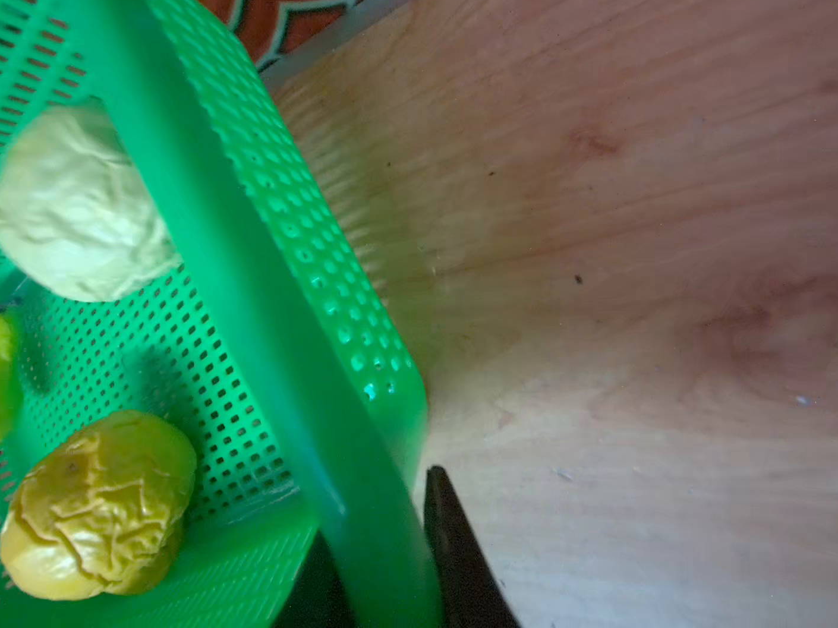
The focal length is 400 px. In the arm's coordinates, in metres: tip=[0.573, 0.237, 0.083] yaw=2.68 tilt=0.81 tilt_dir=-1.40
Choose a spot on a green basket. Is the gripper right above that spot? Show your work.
Green basket: pixel (1, 17)
Spot straight below the gripper: (484, 436)
Error right in the picture ≈ -0.132 m
Error up in the picture ≈ 0.135 m
Picture right, in the arm's axes = (cos(yaw), sin(yaw)) = (cos(2.68), sin(2.68)) = (-0.895, 0.445)
Picture up, in the arm's axes = (-sin(yaw), cos(yaw)) = (-0.445, -0.895)
Move = error right · picture right + error up · picture up = -0.132 · (-0.895, 0.445) + 0.135 · (-0.445, -0.895) = (0.058, -0.180) m
New position = tip + move = (0.573, 0.237) + (0.058, -0.180) = (0.631, 0.057) m
Distance to move = √(0.058² + (-0.180)²) = 0.189 m
Lined up (within 0.02 m)? 0.189 ≥ 0.02, so no
